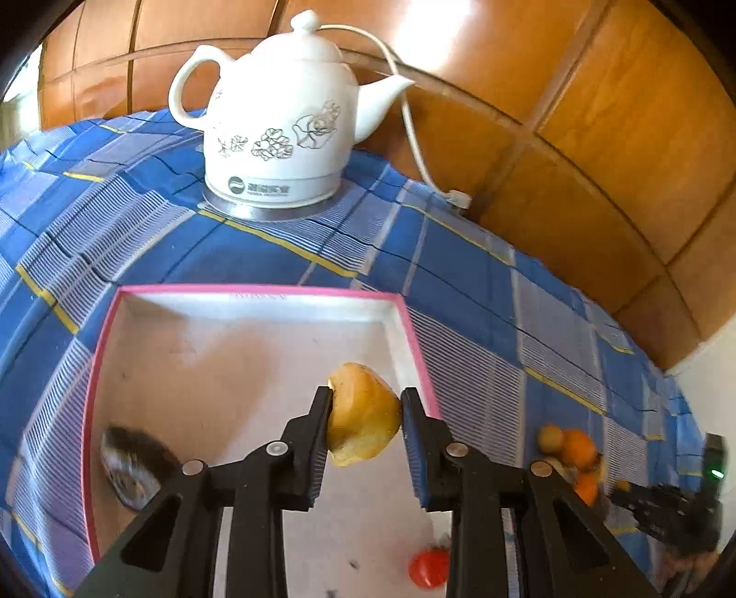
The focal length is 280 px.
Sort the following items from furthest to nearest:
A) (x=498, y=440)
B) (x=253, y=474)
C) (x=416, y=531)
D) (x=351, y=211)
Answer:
(x=351, y=211) → (x=498, y=440) → (x=416, y=531) → (x=253, y=474)

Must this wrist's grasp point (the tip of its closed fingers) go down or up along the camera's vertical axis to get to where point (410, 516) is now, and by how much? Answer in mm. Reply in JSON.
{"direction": "down", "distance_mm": 78}

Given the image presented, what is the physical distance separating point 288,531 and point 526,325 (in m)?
0.293

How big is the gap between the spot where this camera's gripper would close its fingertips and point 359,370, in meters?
0.027

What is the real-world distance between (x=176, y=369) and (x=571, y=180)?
1.619ft

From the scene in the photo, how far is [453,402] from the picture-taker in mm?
193

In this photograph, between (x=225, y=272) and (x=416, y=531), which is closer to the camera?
(x=416, y=531)

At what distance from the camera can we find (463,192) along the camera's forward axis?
1.204 feet

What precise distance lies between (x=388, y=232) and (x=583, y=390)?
29.9cm

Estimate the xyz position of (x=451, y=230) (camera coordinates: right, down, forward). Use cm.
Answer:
(10.7, -11.3, 32.9)

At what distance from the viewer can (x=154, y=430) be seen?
0.116m

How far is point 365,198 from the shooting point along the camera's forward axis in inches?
12.23

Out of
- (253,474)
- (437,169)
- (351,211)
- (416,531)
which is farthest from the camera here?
(437,169)

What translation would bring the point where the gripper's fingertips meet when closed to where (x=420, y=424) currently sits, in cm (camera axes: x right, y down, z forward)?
(1.8, -0.1, -4.3)

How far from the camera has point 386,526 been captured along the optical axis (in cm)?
12.7

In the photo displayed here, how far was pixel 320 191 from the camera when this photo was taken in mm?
247

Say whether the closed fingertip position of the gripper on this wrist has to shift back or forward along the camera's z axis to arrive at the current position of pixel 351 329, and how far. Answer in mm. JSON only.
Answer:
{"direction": "forward", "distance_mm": 62}

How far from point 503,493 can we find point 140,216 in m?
0.315

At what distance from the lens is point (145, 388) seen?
125 mm

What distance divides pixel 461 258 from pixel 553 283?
7.48 inches

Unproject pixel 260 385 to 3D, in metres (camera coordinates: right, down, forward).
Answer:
(-0.061, 0.038, 0.153)

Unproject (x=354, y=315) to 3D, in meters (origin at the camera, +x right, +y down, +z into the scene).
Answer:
(-0.007, -0.003, 0.189)

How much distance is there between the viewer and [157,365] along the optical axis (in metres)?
0.136

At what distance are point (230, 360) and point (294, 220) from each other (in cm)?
15.0

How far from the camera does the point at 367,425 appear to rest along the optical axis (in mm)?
94

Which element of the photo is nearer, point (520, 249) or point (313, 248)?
point (313, 248)
